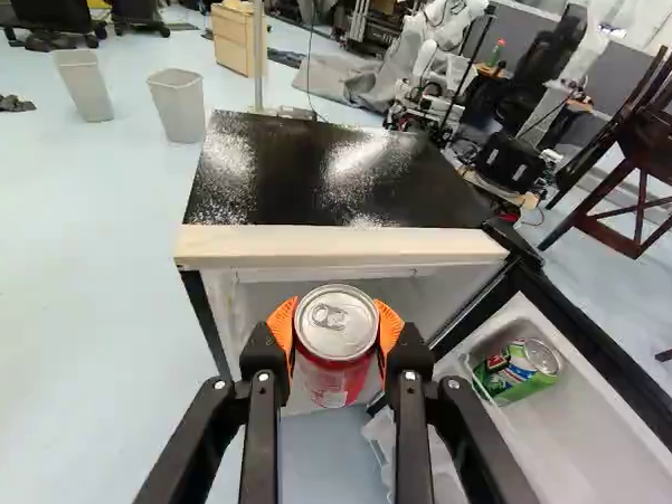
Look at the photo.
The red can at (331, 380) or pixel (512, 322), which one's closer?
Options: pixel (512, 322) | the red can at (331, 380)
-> the red can at (331, 380)
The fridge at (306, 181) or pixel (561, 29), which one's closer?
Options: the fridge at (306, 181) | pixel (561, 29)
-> the fridge at (306, 181)
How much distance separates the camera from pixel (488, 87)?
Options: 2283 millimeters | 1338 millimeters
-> 2283 millimeters
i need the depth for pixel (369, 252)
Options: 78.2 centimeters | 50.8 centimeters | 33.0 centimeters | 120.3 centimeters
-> 33.0 centimeters
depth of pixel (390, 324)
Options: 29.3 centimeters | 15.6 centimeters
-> 15.6 centimeters
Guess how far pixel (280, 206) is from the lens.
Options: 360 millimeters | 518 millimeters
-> 360 millimeters
